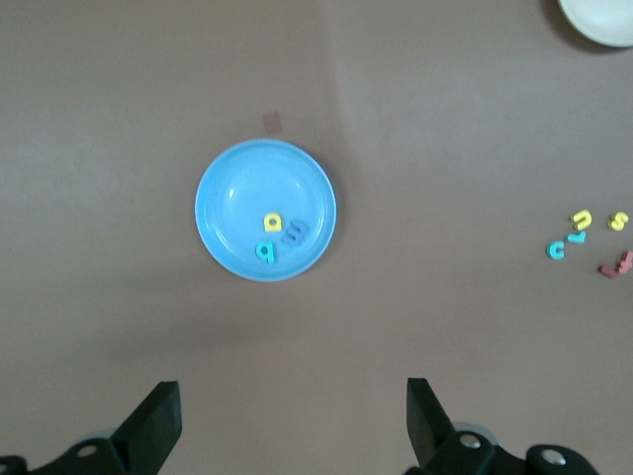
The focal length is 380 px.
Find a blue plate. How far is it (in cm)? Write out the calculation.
Location: (223, 193)
Endpoints: (266, 139), (266, 281)
Apparent size = 281 - 139 = 142 px
Real size ~ 20.1 cm
Depth = focal length * real size / apparent size = 380 * 20.1 / 142 = 53.8 cm
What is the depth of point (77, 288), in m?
0.58
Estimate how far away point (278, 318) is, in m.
0.59
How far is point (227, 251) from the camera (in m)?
0.56
